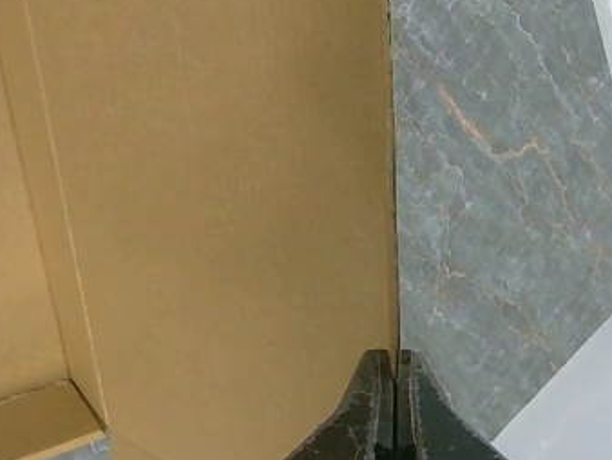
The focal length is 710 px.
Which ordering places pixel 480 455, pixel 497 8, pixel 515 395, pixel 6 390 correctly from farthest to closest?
pixel 515 395
pixel 497 8
pixel 6 390
pixel 480 455

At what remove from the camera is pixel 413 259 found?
0.50 meters

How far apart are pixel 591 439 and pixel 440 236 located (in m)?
0.24

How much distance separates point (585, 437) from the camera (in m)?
0.58

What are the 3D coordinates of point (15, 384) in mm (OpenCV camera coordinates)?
(-147, 80, 378)

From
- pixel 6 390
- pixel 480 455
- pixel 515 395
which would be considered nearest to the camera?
pixel 480 455

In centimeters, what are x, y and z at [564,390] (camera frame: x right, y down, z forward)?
(23.6, 14.7, 61.6)

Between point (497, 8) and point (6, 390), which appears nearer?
point (6, 390)

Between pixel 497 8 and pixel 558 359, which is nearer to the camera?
pixel 497 8

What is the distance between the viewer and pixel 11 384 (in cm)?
37.7

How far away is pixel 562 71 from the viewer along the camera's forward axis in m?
0.54

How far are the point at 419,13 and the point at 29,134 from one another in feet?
0.83

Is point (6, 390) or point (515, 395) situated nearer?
point (6, 390)

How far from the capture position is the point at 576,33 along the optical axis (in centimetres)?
53.7

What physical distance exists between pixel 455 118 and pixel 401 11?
8.4 centimetres

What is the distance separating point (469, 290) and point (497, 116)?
0.434 feet

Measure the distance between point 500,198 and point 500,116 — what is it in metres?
0.06

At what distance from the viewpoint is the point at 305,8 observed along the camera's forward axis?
0.506 ft

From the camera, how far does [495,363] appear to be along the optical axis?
565mm

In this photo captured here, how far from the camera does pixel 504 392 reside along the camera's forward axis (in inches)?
22.75

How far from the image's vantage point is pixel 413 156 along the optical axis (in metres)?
0.48

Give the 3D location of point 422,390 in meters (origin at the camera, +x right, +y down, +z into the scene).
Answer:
(0.019, 0.026, 0.114)

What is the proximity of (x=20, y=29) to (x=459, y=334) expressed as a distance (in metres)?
0.36
